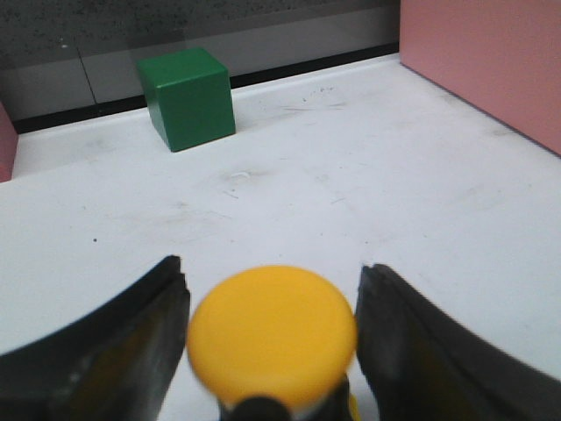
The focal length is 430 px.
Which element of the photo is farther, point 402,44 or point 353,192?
point 402,44

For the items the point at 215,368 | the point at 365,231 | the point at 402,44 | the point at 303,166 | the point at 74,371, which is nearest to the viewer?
the point at 74,371

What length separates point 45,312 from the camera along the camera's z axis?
0.642 ft

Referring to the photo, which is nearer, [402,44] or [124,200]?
[124,200]

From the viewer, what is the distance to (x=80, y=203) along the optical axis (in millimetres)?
258

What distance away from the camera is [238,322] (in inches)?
3.80

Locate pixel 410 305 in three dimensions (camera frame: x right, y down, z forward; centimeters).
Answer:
(2.7, 2.4, 9.0)

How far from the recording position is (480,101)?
0.310 m

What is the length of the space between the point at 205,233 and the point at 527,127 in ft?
0.704

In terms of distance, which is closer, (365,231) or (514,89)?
(365,231)

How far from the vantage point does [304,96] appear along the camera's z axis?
355 mm

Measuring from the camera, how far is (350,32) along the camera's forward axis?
390 millimetres

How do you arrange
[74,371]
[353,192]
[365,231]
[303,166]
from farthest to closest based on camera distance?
[303,166] → [353,192] → [365,231] → [74,371]

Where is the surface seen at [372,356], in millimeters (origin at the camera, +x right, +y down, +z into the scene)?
(21, 38, 100)

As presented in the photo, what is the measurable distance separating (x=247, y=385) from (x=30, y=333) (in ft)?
0.479

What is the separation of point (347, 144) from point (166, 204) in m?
0.128

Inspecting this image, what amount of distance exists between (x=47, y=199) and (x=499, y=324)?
25.1 cm

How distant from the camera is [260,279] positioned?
0.107 metres

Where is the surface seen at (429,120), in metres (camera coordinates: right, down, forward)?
(0.108, -0.051, 0.315)

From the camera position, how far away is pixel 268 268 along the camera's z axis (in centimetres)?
10.9

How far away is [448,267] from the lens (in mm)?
206

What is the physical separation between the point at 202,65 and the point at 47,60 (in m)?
0.118

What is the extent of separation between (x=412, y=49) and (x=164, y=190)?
0.239 meters
